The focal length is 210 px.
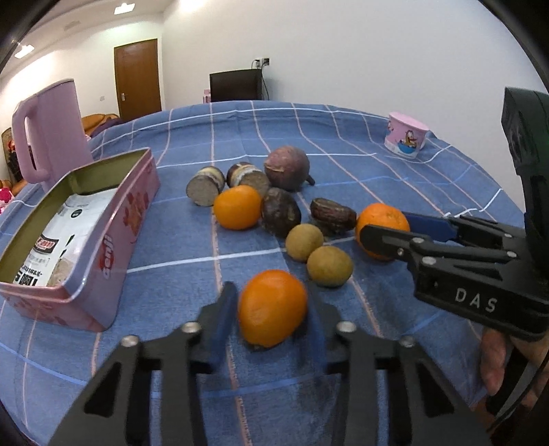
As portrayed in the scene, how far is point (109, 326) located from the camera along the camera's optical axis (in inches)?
3.85

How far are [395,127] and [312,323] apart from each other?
455 mm

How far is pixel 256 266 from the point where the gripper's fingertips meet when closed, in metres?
0.019

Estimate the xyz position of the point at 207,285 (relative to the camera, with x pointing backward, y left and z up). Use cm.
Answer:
(-12.9, 3.9, -3.3)

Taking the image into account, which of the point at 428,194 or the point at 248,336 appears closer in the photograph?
the point at 248,336

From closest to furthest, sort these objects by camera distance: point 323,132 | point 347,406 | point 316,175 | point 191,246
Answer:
point 347,406 → point 191,246 → point 316,175 → point 323,132

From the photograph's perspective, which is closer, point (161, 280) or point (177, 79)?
point (161, 280)

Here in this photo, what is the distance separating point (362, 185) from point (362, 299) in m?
0.164

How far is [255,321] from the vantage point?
9.0cm

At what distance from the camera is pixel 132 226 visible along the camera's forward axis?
0.153m

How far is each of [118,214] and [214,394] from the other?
0.454 feet

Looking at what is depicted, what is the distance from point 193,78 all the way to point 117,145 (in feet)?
9.113

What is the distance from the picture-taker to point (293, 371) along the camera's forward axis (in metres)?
0.091

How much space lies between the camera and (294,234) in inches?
5.52

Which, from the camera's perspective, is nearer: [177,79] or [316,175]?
[316,175]

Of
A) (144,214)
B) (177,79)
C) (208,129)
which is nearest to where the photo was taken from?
(144,214)

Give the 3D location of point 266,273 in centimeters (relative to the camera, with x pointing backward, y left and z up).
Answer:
(-10.5, 0.1, -2.0)

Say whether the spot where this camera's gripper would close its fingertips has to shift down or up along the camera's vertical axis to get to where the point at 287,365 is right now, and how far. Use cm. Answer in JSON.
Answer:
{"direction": "down", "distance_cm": 3.3}

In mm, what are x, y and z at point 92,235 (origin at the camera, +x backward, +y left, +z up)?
(-96, 110, -1)

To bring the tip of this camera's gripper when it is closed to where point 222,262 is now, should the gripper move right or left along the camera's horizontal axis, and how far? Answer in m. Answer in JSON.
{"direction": "left", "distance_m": 0.032}

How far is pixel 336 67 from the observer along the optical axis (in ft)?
3.062

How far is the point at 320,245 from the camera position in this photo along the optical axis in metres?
0.141

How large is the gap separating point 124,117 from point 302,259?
4476mm

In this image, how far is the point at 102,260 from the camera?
0.335ft

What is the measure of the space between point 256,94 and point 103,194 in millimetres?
1561

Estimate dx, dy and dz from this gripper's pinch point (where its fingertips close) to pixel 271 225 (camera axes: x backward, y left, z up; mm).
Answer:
(-24, -3, 41)

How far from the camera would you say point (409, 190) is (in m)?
0.236
